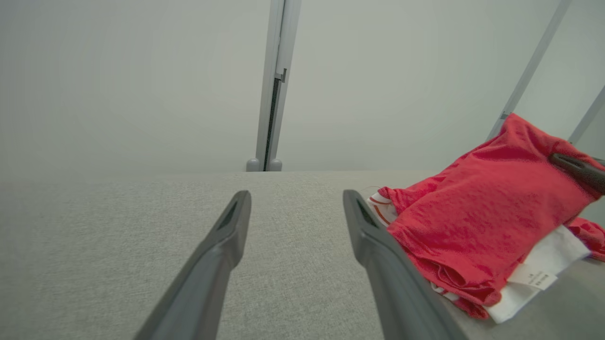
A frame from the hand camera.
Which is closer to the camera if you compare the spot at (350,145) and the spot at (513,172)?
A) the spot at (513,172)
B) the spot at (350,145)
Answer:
A
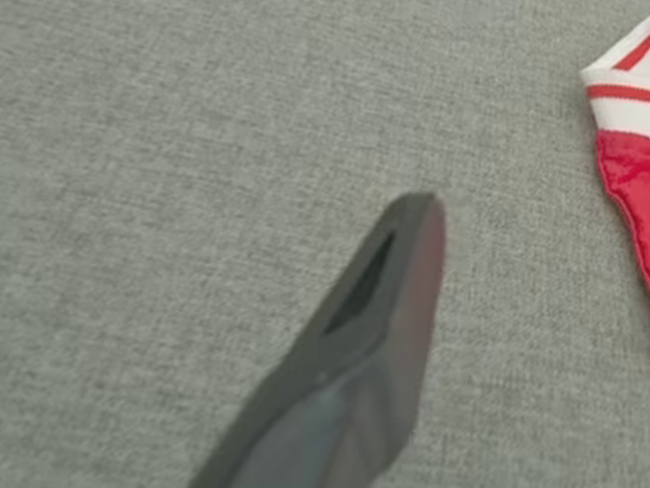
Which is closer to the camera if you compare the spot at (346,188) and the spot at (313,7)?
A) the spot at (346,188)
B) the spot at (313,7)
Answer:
A
